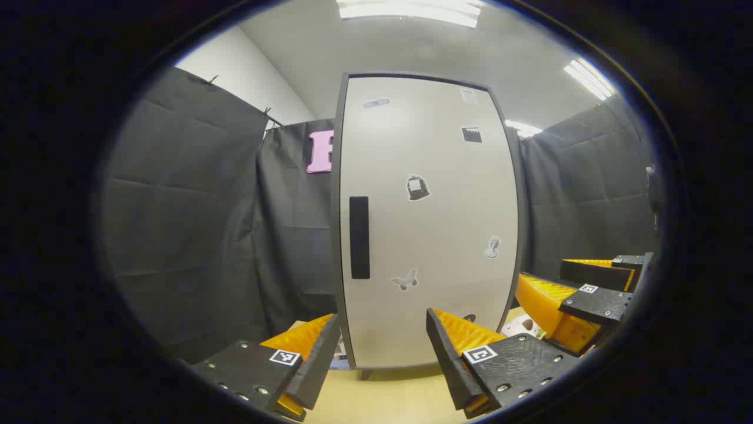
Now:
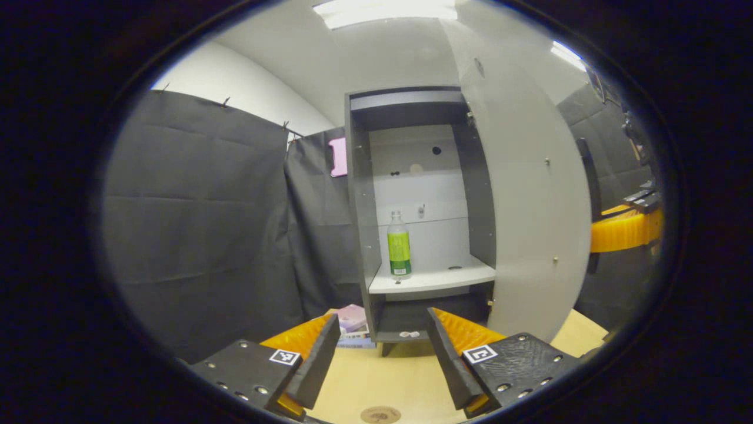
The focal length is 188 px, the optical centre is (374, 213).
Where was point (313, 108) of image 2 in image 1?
[297, 97]
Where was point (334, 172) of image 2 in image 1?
[310, 167]
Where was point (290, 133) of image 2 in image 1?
[270, 121]
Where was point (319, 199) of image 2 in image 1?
[290, 196]
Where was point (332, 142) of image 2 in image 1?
[313, 135]
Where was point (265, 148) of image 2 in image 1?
[239, 134]
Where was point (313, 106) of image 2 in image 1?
[298, 95]
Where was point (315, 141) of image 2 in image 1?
[294, 132]
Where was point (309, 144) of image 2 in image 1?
[287, 134]
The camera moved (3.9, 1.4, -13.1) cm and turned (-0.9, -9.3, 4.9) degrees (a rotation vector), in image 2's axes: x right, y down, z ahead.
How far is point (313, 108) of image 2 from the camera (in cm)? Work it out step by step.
Match in image 1: (297, 97)
Lens distortion: too large to triangulate
Depth ≈ 216.4 cm
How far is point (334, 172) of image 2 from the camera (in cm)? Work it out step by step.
Match in image 1: (310, 167)
Lens distortion: too large to triangulate
Depth ≈ 122.5 cm
